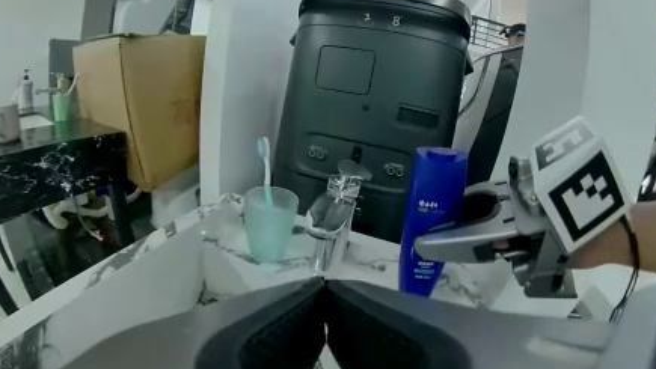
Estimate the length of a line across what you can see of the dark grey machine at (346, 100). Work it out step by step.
Actual span ≈ 50.7 cm
Edges: (287, 87), (455, 126)
Span in the image = √((455 - 287)² + (126 - 87)²) = 172 px
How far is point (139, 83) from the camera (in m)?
0.501
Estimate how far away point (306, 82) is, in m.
0.638
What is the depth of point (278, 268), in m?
0.316
